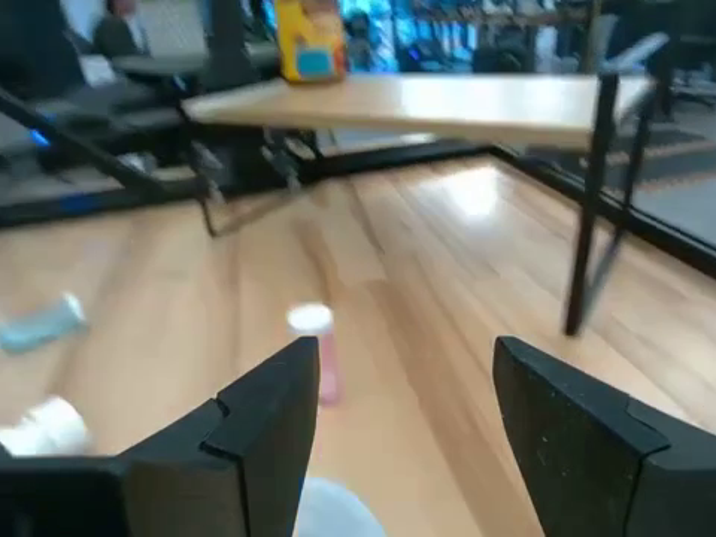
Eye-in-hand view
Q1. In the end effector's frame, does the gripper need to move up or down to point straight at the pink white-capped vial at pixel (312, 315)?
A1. down

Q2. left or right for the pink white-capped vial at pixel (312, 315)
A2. left

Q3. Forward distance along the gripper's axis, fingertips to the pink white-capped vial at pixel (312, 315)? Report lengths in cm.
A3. 16.3 centimetres

